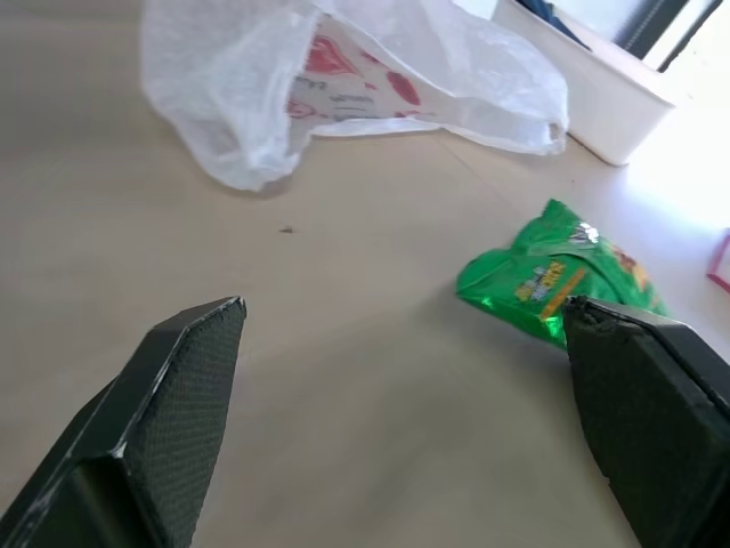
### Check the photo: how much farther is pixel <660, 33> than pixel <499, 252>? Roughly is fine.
60 cm

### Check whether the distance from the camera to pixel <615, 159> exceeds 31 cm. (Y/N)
Y

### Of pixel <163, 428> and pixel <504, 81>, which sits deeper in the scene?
pixel <504, 81>

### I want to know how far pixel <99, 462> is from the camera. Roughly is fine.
6 cm

